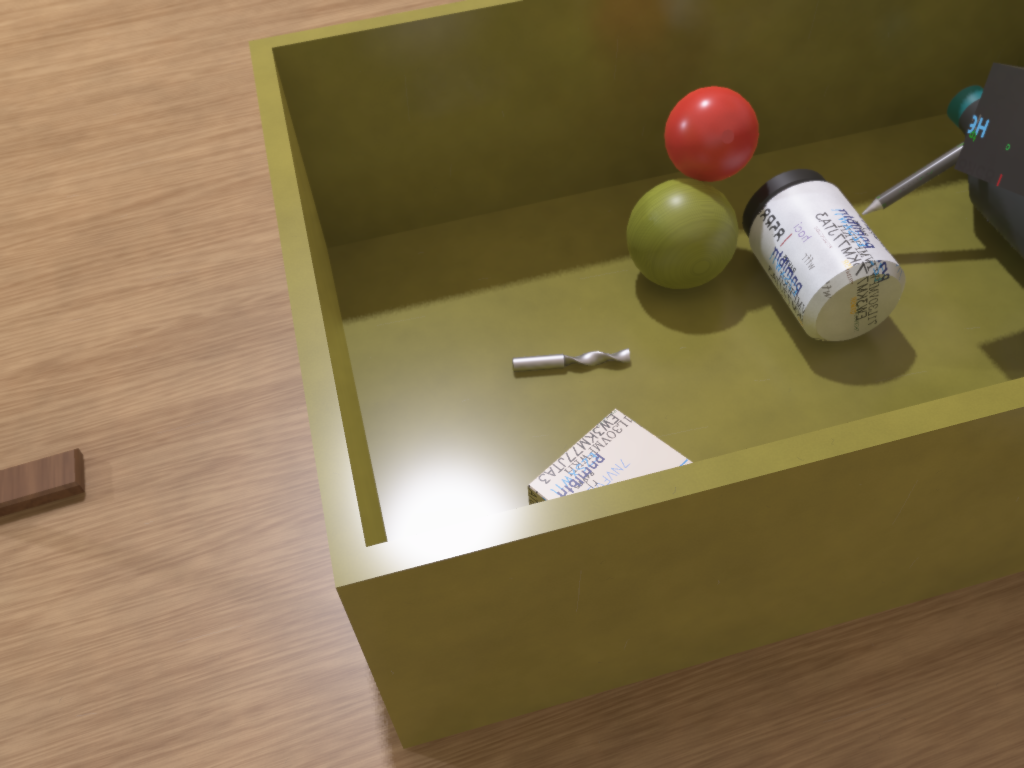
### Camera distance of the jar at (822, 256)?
586mm.

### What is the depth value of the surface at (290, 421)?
611mm.

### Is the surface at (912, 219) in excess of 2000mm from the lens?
No.

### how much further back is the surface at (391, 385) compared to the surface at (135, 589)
84mm.

